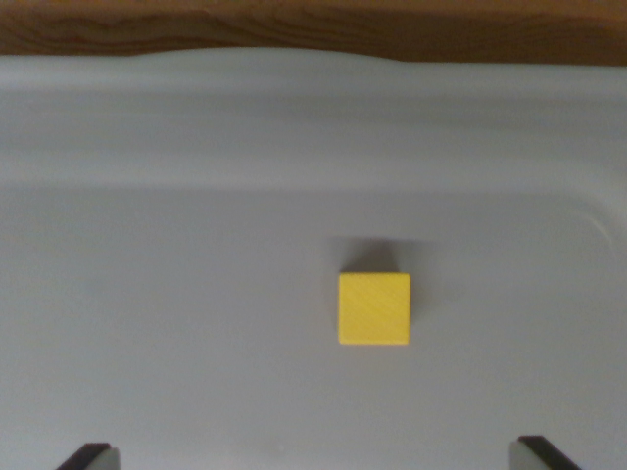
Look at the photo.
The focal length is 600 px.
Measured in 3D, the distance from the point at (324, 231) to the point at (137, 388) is 17 cm.
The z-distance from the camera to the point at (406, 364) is 41 cm.
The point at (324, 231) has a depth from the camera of 41 cm.
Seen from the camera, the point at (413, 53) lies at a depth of 43 cm.
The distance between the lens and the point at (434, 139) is 42 cm.
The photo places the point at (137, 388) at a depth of 41 cm.
